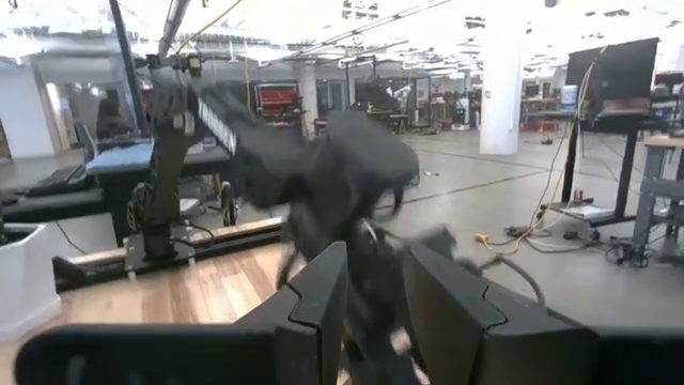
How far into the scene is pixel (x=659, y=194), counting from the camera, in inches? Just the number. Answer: 93.8
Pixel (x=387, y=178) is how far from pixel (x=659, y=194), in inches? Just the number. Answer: 120.2
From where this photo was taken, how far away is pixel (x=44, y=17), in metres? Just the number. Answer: 4.033
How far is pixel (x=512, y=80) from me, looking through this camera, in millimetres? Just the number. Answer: 4774
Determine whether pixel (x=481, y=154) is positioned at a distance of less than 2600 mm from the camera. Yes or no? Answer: no
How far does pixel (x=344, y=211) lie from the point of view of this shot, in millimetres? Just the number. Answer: 251
